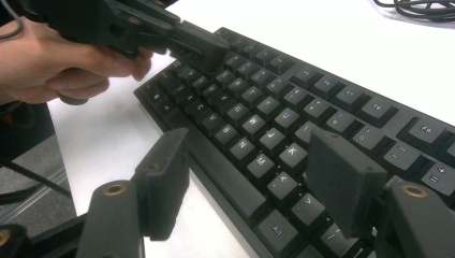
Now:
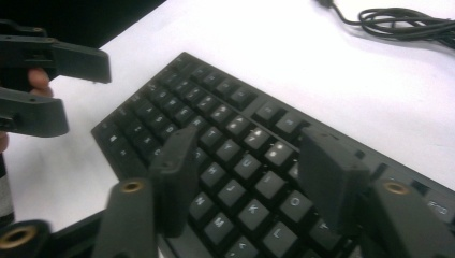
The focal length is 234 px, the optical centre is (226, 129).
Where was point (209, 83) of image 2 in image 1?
[249, 51]
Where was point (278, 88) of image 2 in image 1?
[312, 61]
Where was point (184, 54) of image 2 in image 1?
[222, 29]
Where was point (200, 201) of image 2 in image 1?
[242, 145]
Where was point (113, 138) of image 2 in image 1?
[156, 96]
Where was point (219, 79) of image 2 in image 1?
[258, 48]
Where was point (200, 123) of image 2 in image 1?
[240, 83]
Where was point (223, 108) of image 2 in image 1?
[263, 71]
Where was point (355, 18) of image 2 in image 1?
[390, 1]
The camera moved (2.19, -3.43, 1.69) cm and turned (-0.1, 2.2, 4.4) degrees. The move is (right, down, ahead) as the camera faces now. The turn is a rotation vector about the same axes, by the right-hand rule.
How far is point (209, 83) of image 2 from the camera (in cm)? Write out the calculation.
In image 1: (249, 51)
Lens distortion: small
Corrected for the turn = (249, 51) rotated by (0.1, -2.2, -4.4) degrees = (234, 50)
Parallax in y = 50 - 83 = -33 px
Pixels from centre = 50 - 129 = -79 px
Depth = (focal length * move down - pixels from centre * move ahead) / parallax = (234 * (-3.43) - (-79) * 1.69) / (-33) = (-802.62 - (-133.51)) / (-33) = -669.11 / (-33) = 20.3 cm
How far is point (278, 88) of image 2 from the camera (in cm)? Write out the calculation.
In image 1: (312, 61)
Lens distortion: small
Corrected for the turn = (312, 61) rotated by (0.1, -2.2, -4.4) degrees = (297, 55)
Parallax in y = 55 - 88 = -33 px
Pixels from centre = 55 - 129 = -74 px
Depth = (focal length * move down - pixels from centre * move ahead) / parallax = (234 * (-3.43) - (-74) * 1.69) / (-33) = (-802.62 - (-125.06)) / (-33) = -677.56 / (-33) = 20.5 cm
